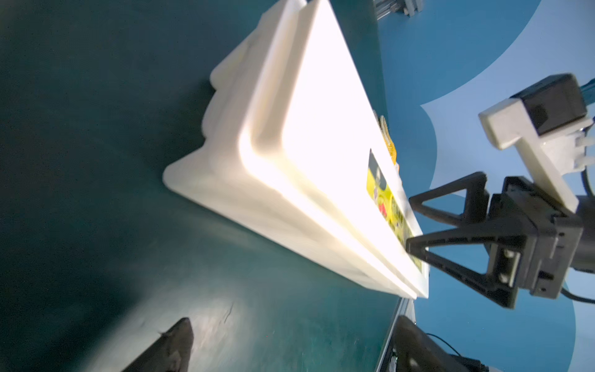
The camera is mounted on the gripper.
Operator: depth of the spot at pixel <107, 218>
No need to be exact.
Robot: 4 in.
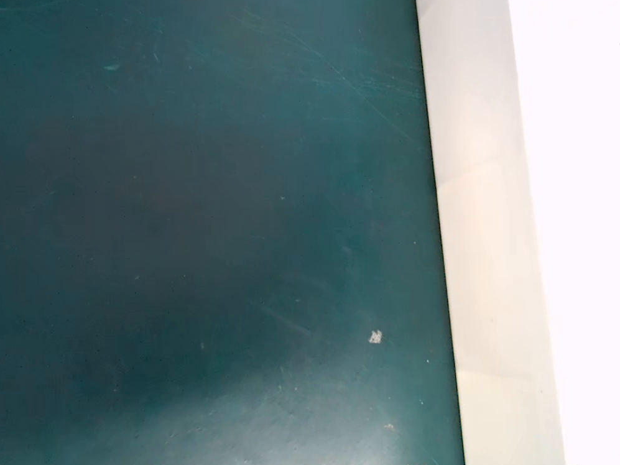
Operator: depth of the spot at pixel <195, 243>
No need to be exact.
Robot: 7 in.
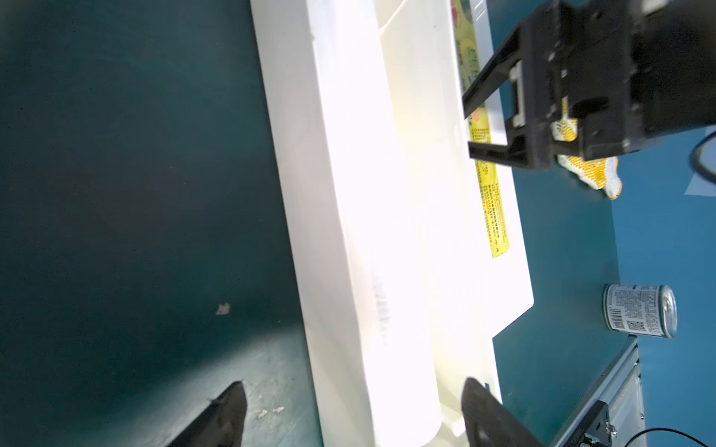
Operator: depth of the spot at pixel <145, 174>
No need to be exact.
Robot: 5 in.
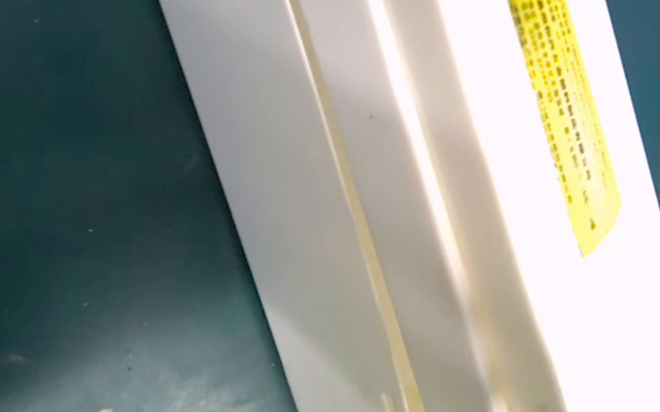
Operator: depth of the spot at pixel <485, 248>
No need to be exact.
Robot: 4 in.
